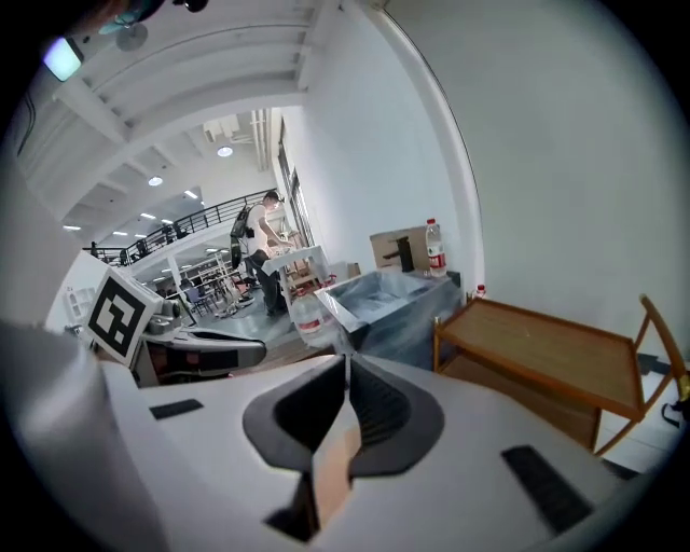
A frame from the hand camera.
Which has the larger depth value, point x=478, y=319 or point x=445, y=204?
point x=445, y=204
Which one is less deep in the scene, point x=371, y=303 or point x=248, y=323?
point x=371, y=303
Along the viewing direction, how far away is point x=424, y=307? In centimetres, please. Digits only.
52.8
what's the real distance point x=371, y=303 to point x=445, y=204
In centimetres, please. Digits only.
61.3
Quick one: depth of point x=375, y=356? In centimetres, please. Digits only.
47.0
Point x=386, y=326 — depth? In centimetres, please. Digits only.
47.3
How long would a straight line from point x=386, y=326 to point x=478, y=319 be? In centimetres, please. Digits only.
36.5
